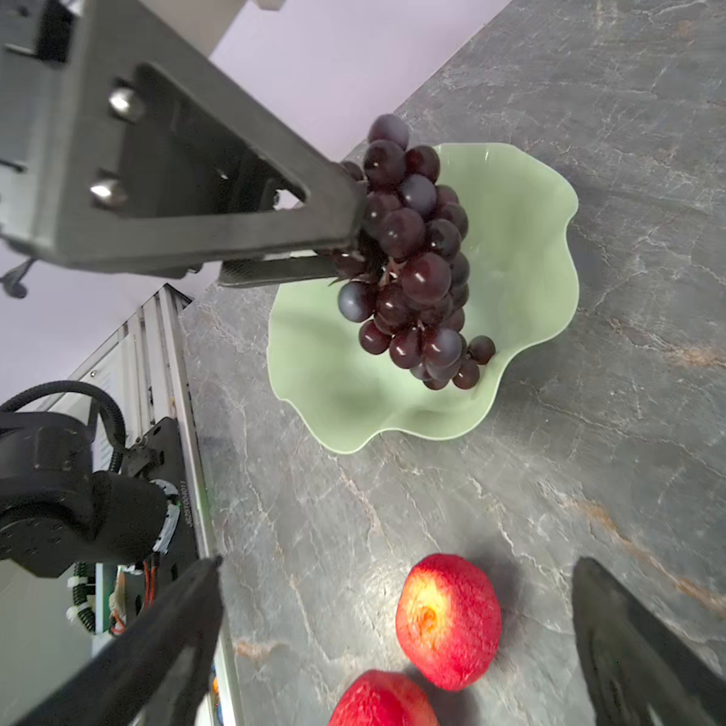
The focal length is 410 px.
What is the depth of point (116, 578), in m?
0.37
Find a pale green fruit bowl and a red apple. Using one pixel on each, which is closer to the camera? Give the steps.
Pale green fruit bowl: pixel (354, 397), depth ≈ 29.8 cm
Red apple: pixel (446, 611), depth ≈ 18.8 cm
Comparison: 18.8 < 29.8
Closer: red apple
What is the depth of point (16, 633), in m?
0.39
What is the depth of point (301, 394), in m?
0.29
